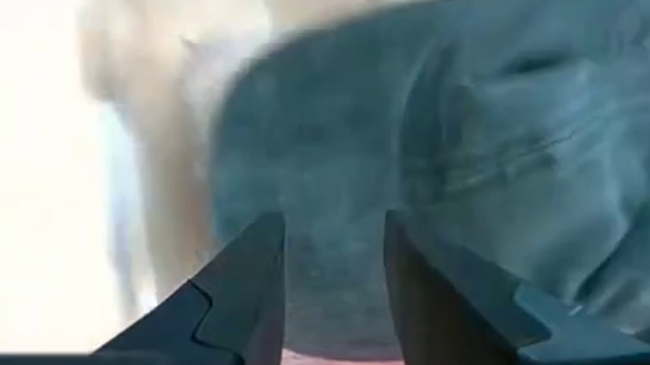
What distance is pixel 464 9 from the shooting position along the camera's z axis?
235mm

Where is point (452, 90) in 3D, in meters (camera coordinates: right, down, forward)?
(0.053, -0.039, 0.238)

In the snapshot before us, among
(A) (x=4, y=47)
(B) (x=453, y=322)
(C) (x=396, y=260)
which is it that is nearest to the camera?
(B) (x=453, y=322)

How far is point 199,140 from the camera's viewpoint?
239 mm

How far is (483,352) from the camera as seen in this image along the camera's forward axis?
68mm

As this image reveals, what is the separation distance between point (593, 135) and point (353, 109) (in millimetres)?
104

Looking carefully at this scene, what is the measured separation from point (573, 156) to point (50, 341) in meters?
0.232

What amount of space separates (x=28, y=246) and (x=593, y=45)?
25.8 centimetres

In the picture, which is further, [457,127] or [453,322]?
[457,127]

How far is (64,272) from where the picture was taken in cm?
23.1

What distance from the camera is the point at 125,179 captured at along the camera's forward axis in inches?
9.23

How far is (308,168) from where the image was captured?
0.236 meters

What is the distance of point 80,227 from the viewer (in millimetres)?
232

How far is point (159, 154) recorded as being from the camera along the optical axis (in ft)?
0.775

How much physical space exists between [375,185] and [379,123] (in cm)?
2.6

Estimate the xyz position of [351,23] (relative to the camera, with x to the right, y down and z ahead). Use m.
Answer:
(0.011, -0.066, 0.233)

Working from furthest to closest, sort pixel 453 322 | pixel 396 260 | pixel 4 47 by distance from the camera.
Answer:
pixel 4 47, pixel 396 260, pixel 453 322

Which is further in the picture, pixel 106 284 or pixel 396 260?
pixel 106 284

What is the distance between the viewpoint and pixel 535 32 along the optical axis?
0.791 ft

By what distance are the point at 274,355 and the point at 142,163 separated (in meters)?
0.169

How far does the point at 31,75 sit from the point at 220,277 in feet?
0.645

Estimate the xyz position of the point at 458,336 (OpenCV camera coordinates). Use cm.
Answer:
(1.7, 2.0, 7.4)
